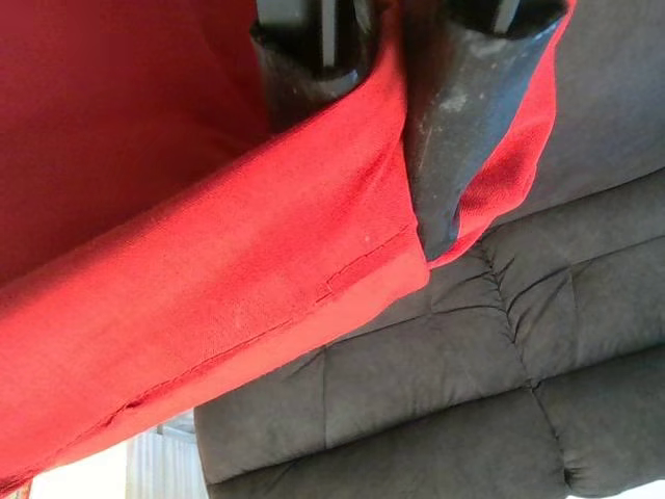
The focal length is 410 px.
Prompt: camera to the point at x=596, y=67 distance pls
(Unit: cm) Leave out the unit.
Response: 53.1

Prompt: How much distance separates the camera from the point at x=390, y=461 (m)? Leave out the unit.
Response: 0.779

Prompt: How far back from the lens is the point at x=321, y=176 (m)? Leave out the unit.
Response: 0.058

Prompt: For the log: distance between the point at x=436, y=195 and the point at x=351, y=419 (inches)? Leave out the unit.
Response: 32.6

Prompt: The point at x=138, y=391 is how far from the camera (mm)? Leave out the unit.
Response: 71

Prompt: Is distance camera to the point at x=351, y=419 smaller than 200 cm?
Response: Yes.

